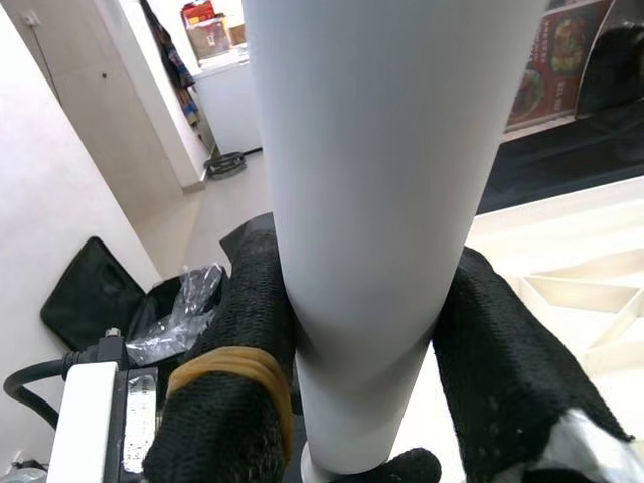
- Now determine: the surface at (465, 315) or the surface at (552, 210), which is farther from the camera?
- the surface at (552, 210)
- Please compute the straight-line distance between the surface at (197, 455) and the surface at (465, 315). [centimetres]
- It comes to 4.8cm.
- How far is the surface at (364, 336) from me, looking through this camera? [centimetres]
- Depth: 6.9cm.
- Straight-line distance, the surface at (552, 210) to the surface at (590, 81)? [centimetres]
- That's roughly 41.7cm.
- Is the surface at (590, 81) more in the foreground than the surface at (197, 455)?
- No
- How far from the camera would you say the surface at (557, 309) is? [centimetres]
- The camera is 36.9cm from the surface at (557, 309).
